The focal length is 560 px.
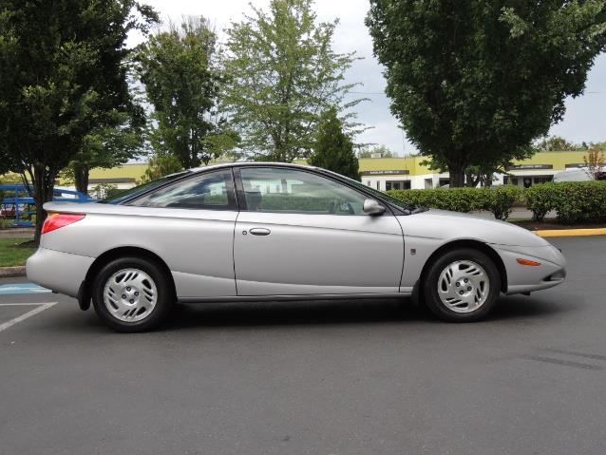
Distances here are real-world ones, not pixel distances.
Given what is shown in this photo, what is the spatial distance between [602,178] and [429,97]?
2186cm

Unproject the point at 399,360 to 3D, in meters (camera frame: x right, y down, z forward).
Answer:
(0.73, 1.00, 4.23)

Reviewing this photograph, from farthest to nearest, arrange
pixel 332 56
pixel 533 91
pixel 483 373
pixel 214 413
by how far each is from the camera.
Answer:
1. pixel 332 56
2. pixel 533 91
3. pixel 483 373
4. pixel 214 413

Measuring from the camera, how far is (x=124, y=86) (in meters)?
14.6

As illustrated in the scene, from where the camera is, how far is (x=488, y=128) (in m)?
16.7

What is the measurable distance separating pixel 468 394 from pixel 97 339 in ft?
10.7

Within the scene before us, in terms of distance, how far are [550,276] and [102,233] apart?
4.23 m

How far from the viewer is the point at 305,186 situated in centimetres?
541

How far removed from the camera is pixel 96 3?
1251 cm

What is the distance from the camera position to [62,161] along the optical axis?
13.3 metres

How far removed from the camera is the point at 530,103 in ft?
54.1

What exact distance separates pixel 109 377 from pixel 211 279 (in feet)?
4.59

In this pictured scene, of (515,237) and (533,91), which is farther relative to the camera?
(533,91)

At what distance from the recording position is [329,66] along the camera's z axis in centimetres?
2293

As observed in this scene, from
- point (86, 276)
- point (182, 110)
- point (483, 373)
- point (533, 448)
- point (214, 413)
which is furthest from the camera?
point (182, 110)

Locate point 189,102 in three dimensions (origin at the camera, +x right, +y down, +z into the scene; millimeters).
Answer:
(-5919, -6538, 29229)

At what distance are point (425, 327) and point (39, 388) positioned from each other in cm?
324

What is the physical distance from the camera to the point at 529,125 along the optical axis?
16904mm

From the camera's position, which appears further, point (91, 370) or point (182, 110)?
point (182, 110)

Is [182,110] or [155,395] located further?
[182,110]

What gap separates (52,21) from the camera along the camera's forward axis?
12.3 meters

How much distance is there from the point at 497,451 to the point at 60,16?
12.9m

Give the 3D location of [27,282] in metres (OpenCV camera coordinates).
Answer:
(-4.34, 0.87, 8.81)
